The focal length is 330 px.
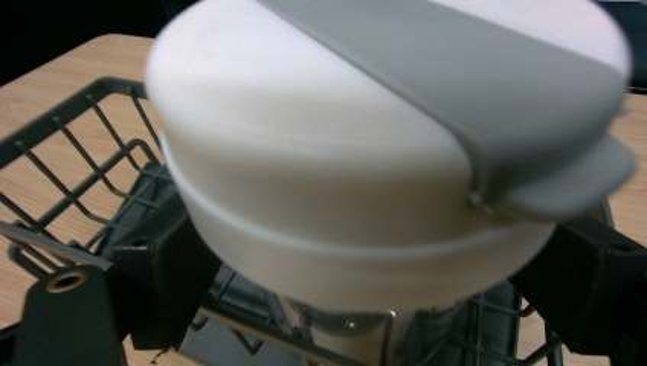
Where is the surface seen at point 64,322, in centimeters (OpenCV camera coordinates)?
(-4.0, 2.1, 5.1)

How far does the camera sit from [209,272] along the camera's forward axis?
8.2 cm

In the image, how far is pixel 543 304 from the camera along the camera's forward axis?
0.243ft

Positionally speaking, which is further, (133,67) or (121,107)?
(133,67)

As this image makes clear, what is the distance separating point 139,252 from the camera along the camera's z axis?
0.061 m

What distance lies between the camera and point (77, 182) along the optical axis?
27.3 cm

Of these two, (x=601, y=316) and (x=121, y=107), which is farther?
(x=121, y=107)

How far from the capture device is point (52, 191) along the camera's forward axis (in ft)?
0.878

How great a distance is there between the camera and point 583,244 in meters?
0.064

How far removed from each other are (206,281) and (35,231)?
142 millimetres

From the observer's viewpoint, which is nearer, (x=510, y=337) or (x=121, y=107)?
(x=510, y=337)

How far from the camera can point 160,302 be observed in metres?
0.064

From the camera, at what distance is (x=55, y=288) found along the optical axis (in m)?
0.057

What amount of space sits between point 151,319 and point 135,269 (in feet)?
0.037

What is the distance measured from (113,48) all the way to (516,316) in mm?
546

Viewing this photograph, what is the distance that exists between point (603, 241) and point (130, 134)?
345mm

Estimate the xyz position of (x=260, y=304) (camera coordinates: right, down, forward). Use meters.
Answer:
(-0.036, 0.069, 0.190)

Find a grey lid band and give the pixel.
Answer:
(455,86)
